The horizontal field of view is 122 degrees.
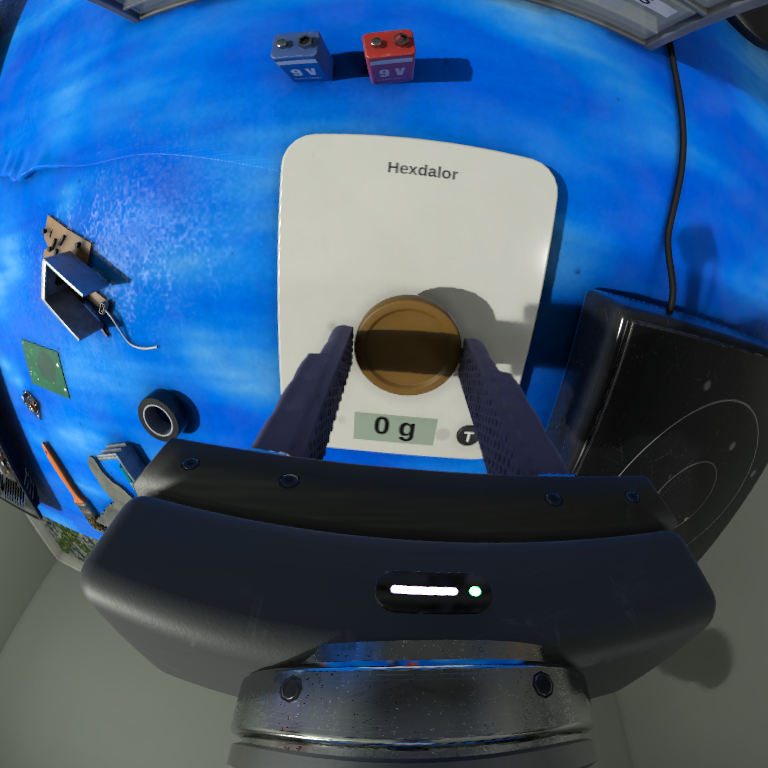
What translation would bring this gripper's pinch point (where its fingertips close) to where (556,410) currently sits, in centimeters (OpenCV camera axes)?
(11.6, 3.9, 4.2)

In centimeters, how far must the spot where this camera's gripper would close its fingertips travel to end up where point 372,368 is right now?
2.2

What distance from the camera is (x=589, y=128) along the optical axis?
0.171 metres

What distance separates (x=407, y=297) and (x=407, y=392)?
0.058 meters

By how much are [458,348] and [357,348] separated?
5.6 centimetres

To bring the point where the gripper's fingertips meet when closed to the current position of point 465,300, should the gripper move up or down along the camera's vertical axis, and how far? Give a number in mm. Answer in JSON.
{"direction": "up", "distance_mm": 33}

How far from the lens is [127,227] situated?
0.212 metres

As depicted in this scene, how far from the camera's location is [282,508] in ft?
0.213

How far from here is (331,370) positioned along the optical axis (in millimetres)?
147

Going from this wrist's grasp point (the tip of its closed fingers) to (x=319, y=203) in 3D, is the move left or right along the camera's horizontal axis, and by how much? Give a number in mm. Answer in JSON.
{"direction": "left", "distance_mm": 52}

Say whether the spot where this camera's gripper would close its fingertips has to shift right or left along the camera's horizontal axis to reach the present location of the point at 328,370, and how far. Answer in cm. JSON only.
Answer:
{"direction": "left", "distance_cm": 3.6}

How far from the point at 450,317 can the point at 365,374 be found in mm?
59

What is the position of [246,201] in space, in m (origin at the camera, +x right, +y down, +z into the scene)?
(-0.092, -0.122, 0.207)

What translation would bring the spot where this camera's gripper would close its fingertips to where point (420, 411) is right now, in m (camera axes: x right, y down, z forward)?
(0.013, 0.039, 0.047)

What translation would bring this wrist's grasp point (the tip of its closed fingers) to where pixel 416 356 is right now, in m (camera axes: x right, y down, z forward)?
(0.005, 0.004, -0.005)

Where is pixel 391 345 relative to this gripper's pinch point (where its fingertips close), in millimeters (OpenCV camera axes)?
(-9, -2, -8)

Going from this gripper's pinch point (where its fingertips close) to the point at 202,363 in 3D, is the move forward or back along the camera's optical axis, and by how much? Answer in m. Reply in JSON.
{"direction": "forward", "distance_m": 0.057}

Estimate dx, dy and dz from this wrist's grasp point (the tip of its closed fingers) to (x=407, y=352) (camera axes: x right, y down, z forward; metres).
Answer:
(0.000, 0.002, -0.006)

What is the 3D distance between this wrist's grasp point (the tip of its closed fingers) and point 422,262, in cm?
5.5

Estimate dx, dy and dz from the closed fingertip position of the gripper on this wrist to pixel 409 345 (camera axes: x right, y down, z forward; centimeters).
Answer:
(0.1, -0.2, -0.9)
